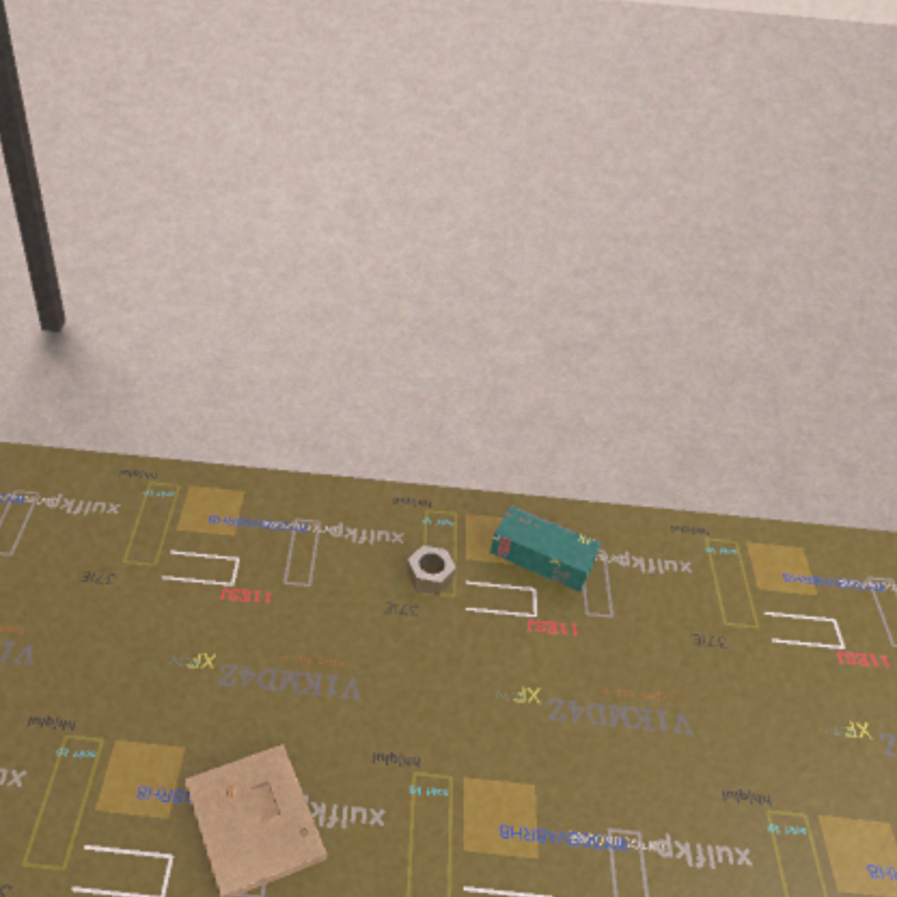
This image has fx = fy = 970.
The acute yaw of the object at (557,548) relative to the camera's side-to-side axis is 24 degrees.
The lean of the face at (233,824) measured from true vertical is 90 degrees.
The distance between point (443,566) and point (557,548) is 8.9 centimetres.
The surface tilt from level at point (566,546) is 0 degrees.
